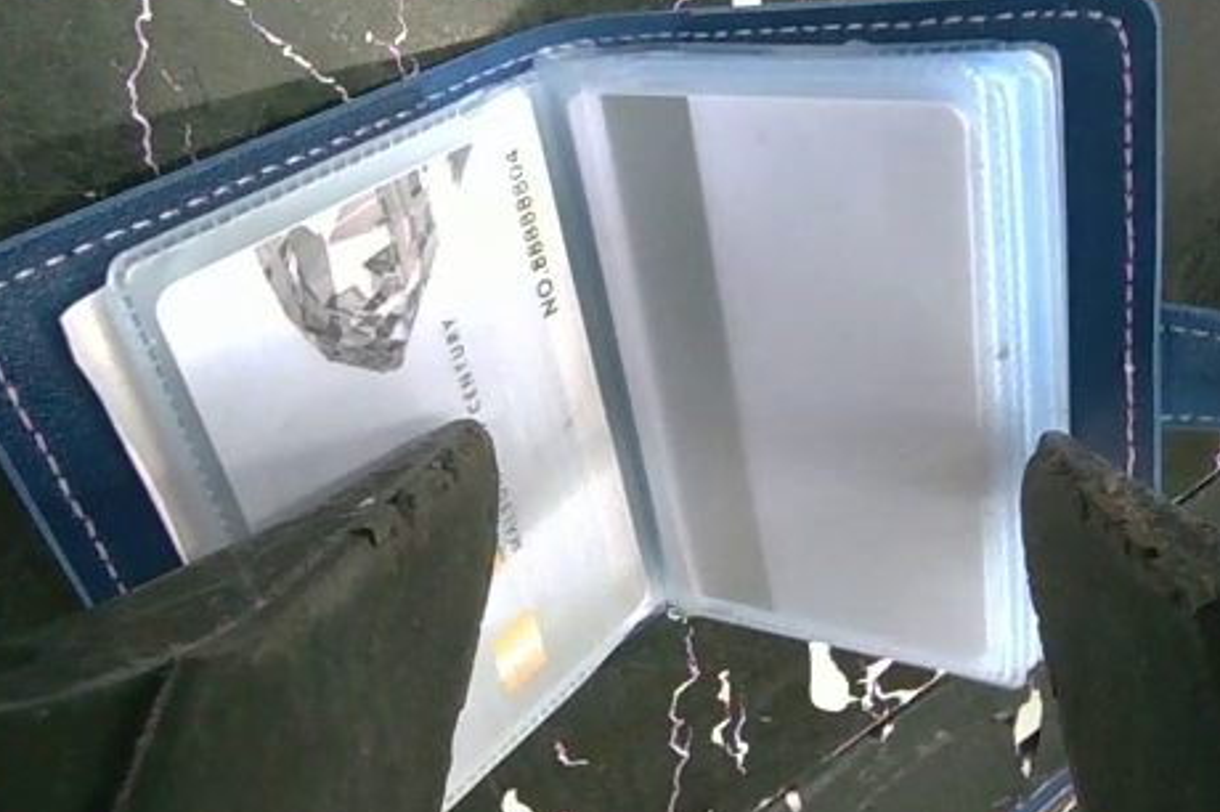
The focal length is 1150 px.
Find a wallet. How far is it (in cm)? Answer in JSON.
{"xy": [741, 245], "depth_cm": 14.5}
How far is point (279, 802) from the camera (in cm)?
8.4
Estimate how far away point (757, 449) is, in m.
0.159
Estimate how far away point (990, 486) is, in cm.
14.3
